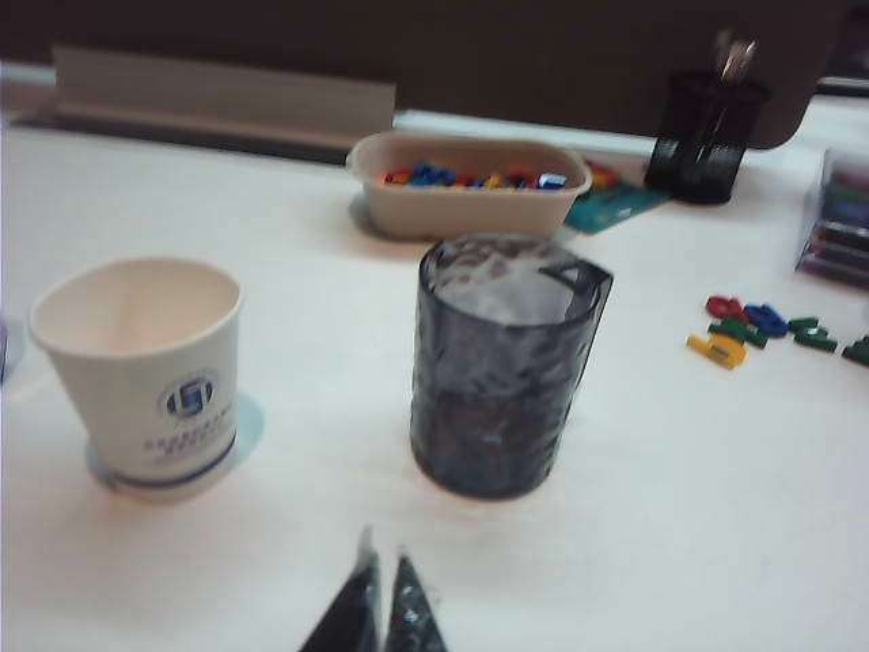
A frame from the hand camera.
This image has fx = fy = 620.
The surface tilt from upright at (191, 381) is 6 deg.
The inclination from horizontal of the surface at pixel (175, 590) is 0 deg.
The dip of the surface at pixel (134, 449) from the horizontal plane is 85 deg.
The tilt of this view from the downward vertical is 54 deg.
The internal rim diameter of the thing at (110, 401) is 6.7 centimetres.
